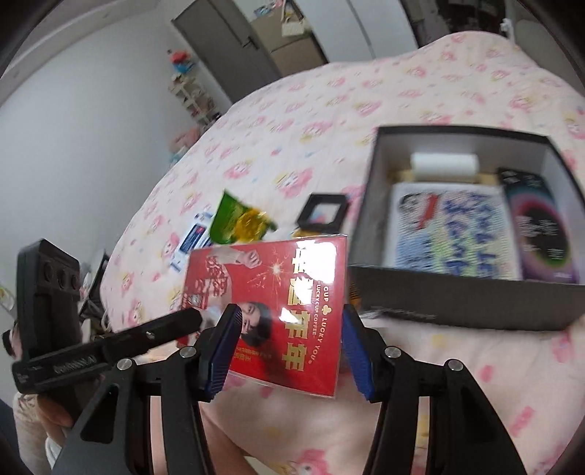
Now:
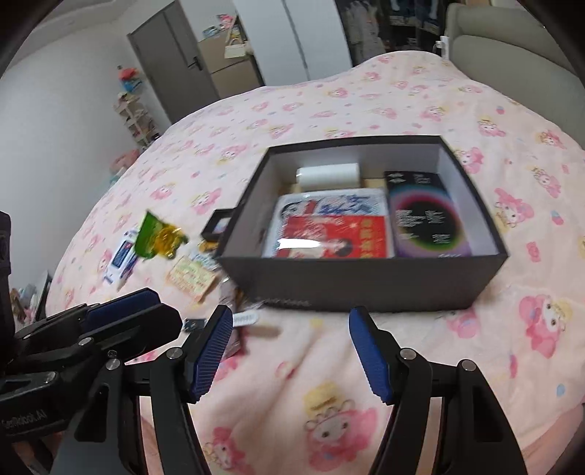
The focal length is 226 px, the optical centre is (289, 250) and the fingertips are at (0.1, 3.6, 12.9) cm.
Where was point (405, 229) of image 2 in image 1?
[527, 239]
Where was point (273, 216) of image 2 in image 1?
[390, 208]
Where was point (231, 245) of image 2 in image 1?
[360, 245]
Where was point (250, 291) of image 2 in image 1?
[369, 298]
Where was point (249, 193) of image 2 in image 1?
[370, 180]
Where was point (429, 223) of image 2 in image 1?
[545, 235]
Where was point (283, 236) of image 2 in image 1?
[406, 235]
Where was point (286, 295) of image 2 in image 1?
[413, 307]
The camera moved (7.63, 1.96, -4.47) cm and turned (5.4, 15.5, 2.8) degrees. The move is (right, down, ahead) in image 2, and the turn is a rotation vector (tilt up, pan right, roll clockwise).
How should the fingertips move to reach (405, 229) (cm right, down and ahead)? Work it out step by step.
Match in image 1: (527, 239)
Lens distortion: too large to triangulate
Estimated depth ≈ 26.1 cm
Right of the camera ≈ 14.9 cm
Down from the camera ≈ -2.6 cm
From the fingertips = (right, down, depth) - fingertips = (14.9, -2.6, 26.1) - (0.1, 3.6, 12.9) = (14.8, -6.2, 13.2) cm
Between the fingers? no
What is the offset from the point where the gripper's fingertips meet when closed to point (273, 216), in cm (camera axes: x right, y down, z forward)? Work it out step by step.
Match in image 1: (390, 208)
Lens distortion: too large to triangulate
Estimated depth ≈ 34.0 cm
Right of the camera = (x - centre x) · depth / focal length = (273 - 289) · 34.0 / 226 = -2.4 cm
Down from the camera = (y - centre y) · depth / focal length = (216 - 250) · 34.0 / 226 = -5.1 cm
From the fingertips = (right, down, depth) - fingertips = (-2.4, -5.1, 34.0) - (0.1, 3.6, 12.9) = (-2.5, -8.7, 21.1) cm
Between the fingers? no
